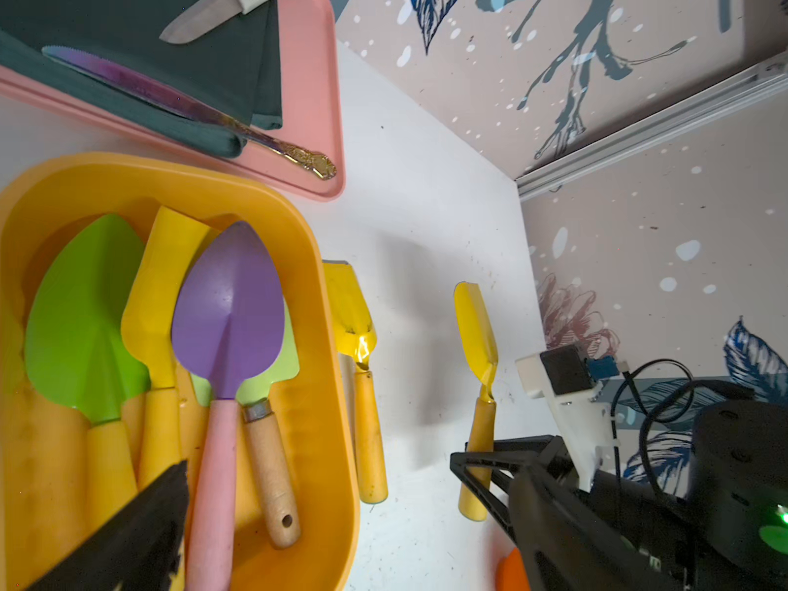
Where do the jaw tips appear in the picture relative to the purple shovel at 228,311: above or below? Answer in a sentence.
The jaw tips appear below the purple shovel at 228,311 in the picture.

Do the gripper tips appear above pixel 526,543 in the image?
Yes.

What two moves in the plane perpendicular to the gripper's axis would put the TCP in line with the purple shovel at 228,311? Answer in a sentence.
The gripper should go 8.4 centimeters left and 2.5 centimeters down.

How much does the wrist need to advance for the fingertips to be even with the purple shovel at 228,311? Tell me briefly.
Approx. 13.0 centimeters.

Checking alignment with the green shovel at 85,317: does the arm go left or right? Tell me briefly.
From what I can see, left.

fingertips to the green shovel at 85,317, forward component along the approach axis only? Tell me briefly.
Around 9.0 centimeters forward.

